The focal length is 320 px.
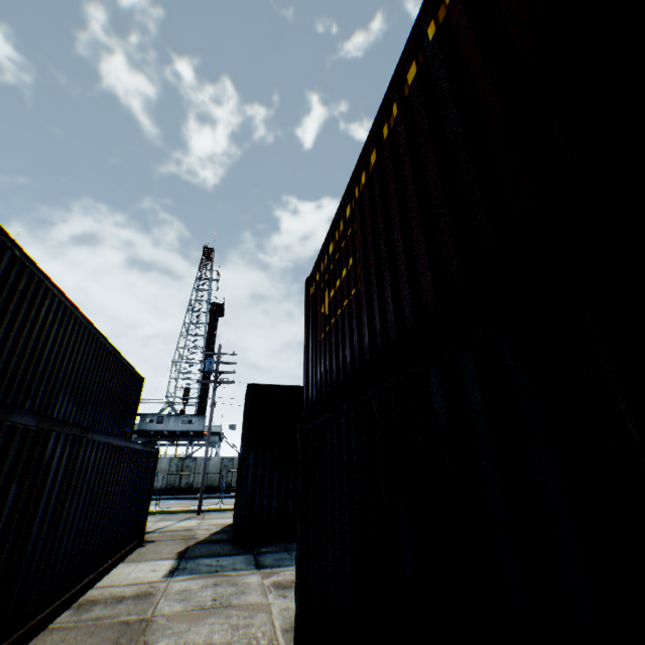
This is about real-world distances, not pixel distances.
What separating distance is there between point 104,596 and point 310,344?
648 cm

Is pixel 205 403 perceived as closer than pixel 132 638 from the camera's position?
No

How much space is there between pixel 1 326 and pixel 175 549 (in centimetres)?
832

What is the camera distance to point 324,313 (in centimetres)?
539

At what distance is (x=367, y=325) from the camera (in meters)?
3.45

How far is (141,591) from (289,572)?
315cm

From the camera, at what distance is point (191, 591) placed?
6.60 metres

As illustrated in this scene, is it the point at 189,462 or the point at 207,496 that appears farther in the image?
the point at 189,462

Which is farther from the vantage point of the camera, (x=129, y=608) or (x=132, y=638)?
(x=129, y=608)

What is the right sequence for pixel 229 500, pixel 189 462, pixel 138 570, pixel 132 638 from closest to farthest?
1. pixel 132 638
2. pixel 138 570
3. pixel 229 500
4. pixel 189 462

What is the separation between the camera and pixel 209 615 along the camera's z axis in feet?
18.0

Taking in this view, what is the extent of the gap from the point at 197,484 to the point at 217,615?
30.9 m

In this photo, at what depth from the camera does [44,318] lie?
685cm

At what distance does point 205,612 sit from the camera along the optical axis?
562cm

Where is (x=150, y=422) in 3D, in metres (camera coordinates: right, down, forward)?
(-19.25, 11.23, 36.12)

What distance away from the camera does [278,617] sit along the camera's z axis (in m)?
5.39

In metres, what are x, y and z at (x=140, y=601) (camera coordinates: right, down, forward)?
(-3.46, 5.30, 6.13)

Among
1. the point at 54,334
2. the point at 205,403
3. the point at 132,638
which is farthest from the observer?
the point at 205,403

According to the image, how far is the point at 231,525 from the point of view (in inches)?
557

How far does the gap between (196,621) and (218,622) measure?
38 cm

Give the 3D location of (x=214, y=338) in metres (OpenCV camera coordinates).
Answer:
(-15.94, 2.30, 47.44)

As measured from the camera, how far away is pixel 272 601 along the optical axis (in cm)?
605

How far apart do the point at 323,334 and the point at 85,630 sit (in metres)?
5.93
